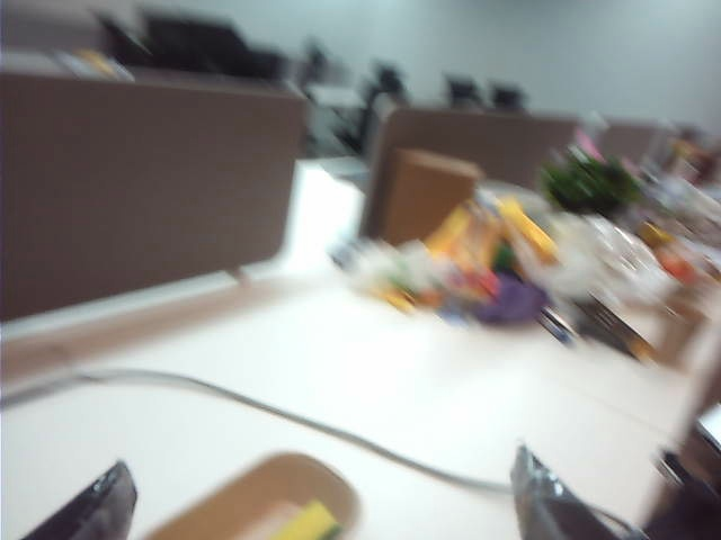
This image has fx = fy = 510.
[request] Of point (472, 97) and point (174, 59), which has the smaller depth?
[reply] Point (174, 59)
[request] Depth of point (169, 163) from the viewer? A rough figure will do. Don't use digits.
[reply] Seven hundred eight millimetres
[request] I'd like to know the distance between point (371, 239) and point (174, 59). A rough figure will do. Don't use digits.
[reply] One thousand seven hundred eighteen millimetres
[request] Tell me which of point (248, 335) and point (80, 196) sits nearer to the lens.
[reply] Point (80, 196)
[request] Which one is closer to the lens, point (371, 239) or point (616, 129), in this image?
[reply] Point (371, 239)
